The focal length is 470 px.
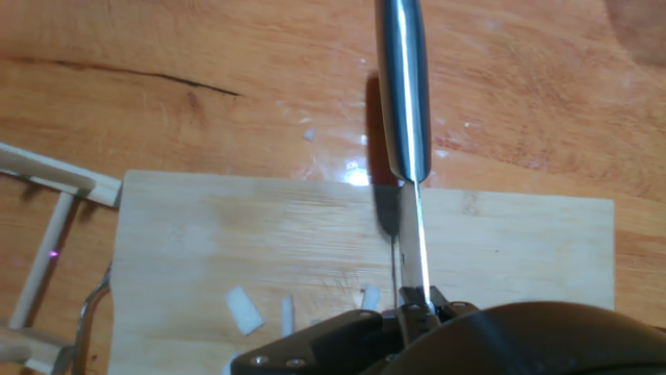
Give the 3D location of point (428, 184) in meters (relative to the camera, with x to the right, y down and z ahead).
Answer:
(0.063, -0.003, 0.333)

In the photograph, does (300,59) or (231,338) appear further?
(300,59)

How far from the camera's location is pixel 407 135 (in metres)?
0.20

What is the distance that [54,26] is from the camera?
369 mm

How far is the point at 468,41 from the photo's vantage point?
0.35 metres

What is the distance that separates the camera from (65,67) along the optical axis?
363mm

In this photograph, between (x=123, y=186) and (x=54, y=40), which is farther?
(x=54, y=40)

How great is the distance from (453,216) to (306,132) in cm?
12.0

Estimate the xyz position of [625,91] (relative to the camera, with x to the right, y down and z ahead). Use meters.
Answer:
(0.203, -0.070, 0.335)

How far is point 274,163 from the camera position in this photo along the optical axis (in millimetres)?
341

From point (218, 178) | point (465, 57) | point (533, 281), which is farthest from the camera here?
point (465, 57)

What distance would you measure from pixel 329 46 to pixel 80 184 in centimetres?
19.9

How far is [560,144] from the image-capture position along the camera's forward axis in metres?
0.33

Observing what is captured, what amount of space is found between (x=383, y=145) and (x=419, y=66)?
143mm

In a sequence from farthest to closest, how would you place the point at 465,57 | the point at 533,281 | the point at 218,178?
1. the point at 465,57
2. the point at 218,178
3. the point at 533,281

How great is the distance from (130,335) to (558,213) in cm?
29.0

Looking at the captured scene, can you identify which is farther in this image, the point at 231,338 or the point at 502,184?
the point at 502,184

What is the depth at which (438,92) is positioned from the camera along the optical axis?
34.3cm

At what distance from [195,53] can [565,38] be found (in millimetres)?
275

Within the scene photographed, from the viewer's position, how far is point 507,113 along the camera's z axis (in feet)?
1.11

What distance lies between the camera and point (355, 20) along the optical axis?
35.7 cm

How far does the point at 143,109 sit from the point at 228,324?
17.2 cm

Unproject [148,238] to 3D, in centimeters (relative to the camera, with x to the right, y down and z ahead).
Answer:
(-13.0, 3.3, 32.0)
